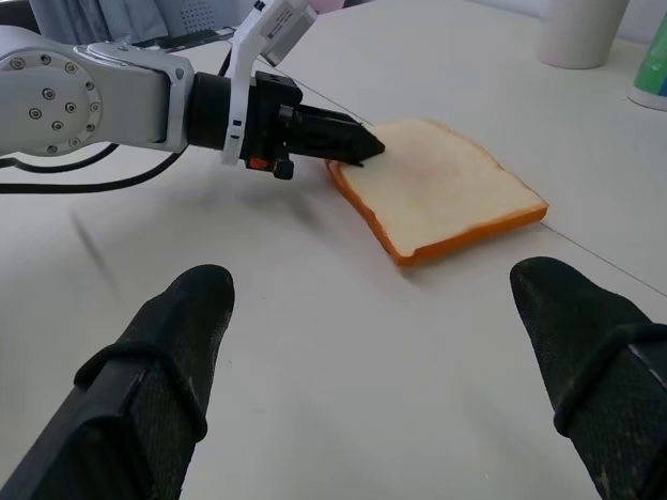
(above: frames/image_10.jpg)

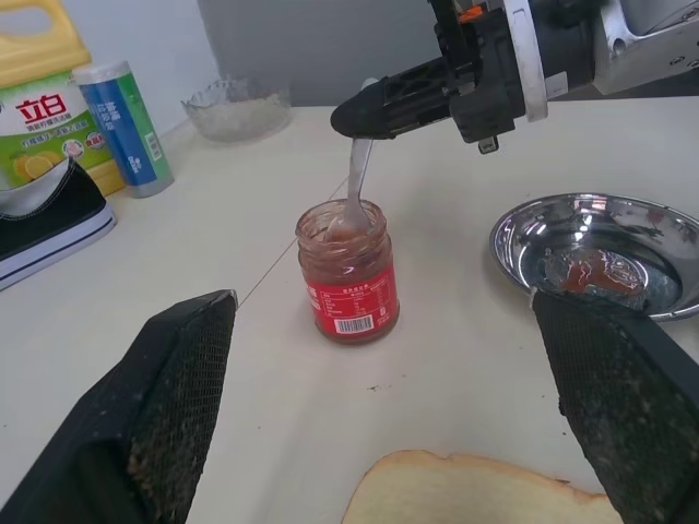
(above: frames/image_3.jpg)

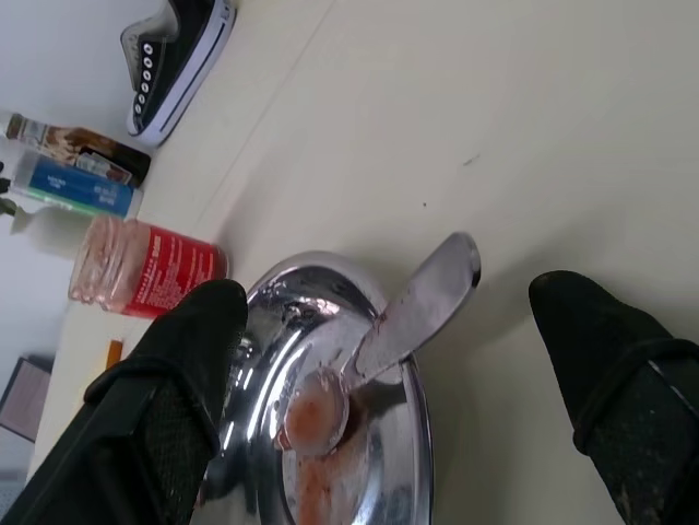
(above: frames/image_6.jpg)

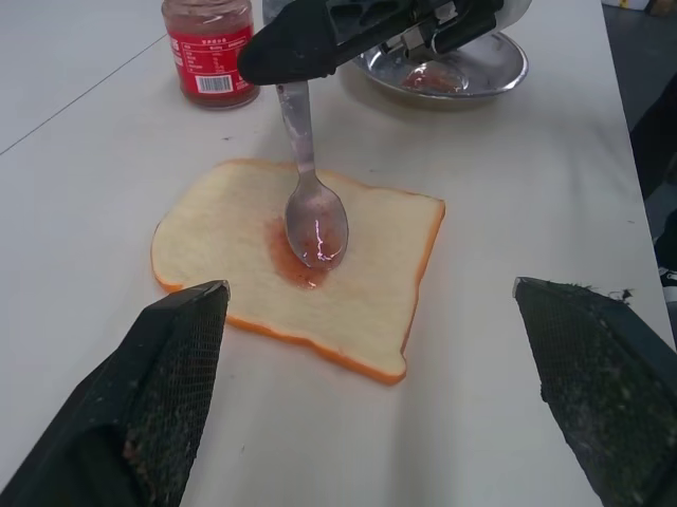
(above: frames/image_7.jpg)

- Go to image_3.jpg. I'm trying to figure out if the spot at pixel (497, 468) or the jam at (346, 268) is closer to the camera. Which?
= spot at pixel (497, 468)
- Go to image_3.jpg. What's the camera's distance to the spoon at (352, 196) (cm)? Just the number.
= 26.9
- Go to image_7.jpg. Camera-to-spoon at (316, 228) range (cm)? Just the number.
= 20.8
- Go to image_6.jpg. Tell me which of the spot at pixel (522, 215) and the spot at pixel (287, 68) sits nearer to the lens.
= spot at pixel (522, 215)
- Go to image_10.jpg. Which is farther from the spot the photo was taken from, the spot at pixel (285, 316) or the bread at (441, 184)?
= bread at (441, 184)
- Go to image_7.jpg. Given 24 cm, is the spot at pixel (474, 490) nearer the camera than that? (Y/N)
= Y.
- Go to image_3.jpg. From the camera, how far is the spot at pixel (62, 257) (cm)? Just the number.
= 45.5
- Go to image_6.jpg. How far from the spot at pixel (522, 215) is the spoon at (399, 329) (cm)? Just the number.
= 5.0
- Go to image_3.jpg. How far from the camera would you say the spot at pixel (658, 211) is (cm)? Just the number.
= 31.0
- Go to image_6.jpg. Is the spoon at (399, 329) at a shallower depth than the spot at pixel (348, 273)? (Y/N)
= Y.
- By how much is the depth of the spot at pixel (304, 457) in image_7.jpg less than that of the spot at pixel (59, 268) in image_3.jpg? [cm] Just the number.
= 27.9
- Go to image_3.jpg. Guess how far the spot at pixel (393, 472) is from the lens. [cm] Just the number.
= 20.5
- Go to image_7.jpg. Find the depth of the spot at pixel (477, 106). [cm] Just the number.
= 32.8
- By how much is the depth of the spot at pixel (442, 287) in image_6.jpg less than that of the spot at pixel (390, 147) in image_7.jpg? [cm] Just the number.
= 20.0
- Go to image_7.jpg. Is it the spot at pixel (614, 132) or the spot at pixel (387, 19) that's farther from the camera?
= spot at pixel (614, 132)
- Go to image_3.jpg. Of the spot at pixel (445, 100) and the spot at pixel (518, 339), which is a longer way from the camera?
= spot at pixel (518, 339)
